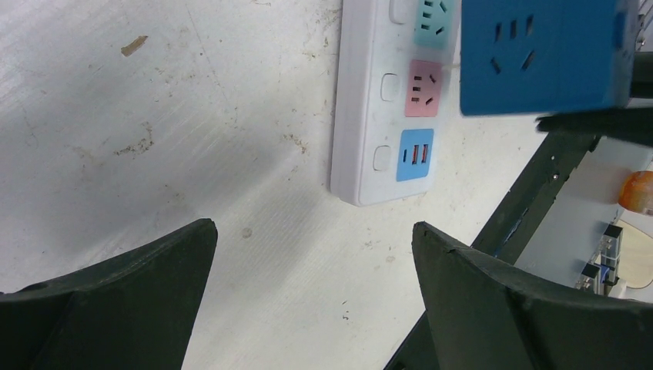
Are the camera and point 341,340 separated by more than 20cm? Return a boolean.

True

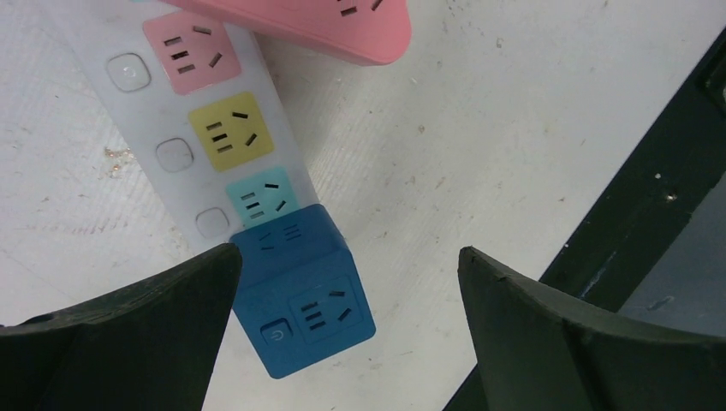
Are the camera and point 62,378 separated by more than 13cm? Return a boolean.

False

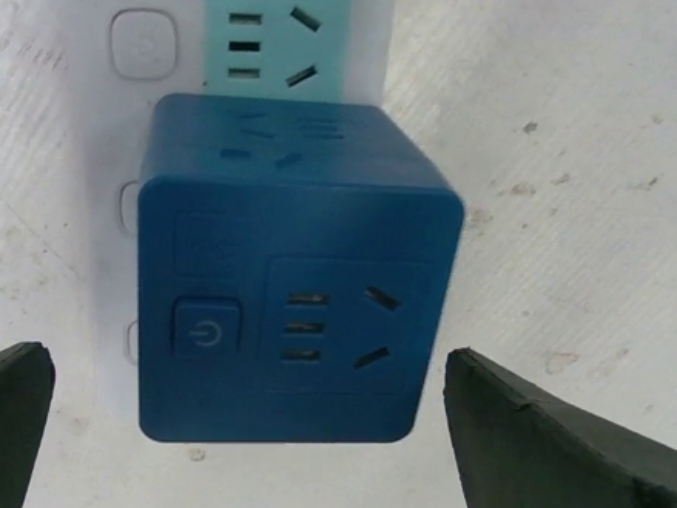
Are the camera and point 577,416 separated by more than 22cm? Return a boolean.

False

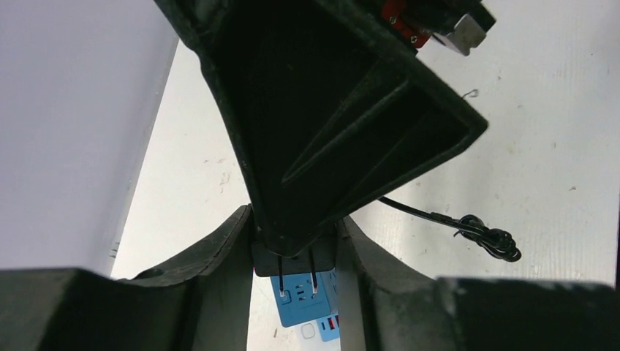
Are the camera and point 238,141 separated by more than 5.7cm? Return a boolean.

True

